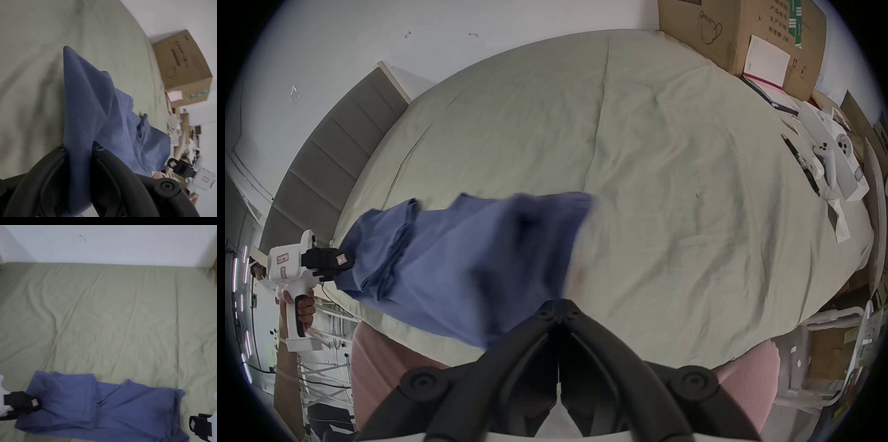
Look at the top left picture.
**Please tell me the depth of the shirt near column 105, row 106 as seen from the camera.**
161 mm

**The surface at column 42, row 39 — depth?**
133 mm

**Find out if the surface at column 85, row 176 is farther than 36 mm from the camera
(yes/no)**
yes

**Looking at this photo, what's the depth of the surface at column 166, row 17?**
806 mm

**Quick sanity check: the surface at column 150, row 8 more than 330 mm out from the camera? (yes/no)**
yes

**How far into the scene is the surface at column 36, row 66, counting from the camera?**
124 mm

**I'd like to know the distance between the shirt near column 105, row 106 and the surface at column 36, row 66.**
113 mm

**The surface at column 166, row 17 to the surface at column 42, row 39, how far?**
1245 mm

